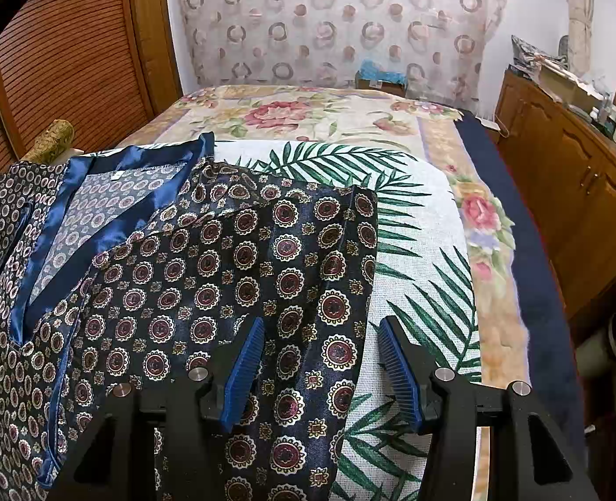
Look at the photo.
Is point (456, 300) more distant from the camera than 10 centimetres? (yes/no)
yes
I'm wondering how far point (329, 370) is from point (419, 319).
around 5.8 centimetres
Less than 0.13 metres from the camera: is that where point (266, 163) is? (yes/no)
no
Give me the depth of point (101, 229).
around 18.3 centimetres
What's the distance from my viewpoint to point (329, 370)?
around 10.1 centimetres
